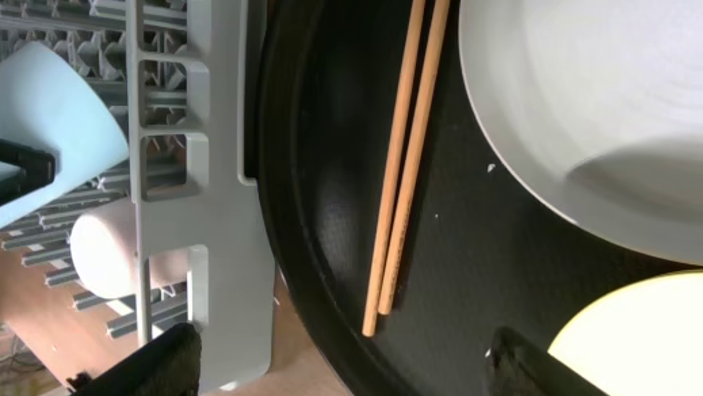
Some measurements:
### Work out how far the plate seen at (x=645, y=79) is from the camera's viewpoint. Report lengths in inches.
Approximately 7.0 in

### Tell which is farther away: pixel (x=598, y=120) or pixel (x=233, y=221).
Pixel (x=233, y=221)

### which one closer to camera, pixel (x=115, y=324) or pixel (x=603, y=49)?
Pixel (x=603, y=49)

